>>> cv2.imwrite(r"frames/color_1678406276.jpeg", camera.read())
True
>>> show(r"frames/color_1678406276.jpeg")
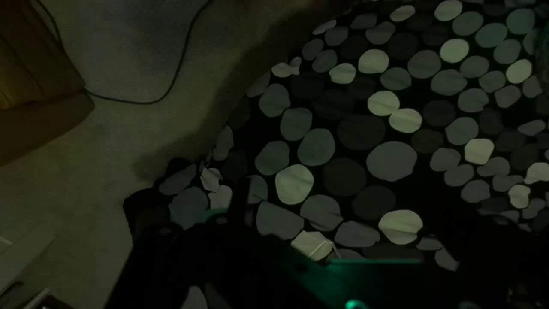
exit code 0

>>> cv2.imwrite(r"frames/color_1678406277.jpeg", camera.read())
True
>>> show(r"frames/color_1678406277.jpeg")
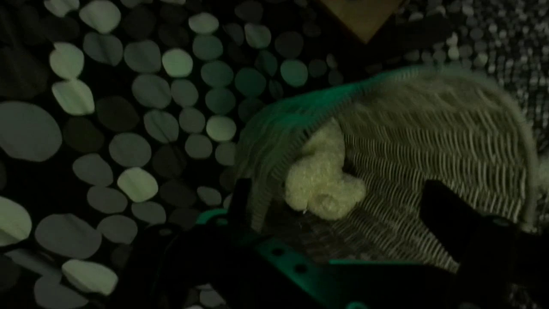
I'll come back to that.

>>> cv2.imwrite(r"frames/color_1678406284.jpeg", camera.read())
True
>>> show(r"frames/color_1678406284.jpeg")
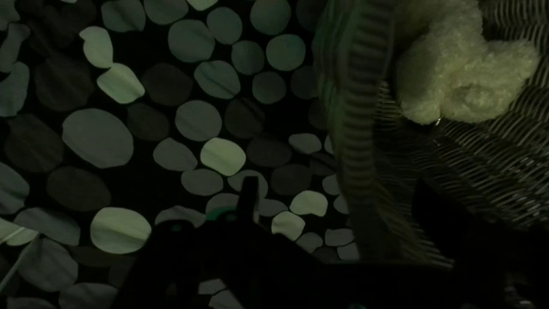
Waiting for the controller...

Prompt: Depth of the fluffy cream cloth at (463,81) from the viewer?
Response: 27.1 centimetres.

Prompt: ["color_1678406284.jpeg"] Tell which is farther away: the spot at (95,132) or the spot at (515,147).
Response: The spot at (95,132).

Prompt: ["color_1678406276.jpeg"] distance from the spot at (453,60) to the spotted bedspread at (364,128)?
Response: 18.5 centimetres.

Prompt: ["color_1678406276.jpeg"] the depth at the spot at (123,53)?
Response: 115.6 centimetres.

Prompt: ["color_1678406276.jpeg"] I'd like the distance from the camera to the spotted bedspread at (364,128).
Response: 56.4 centimetres.

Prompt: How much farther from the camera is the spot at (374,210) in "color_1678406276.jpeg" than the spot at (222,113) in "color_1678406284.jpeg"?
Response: 22.9 centimetres.

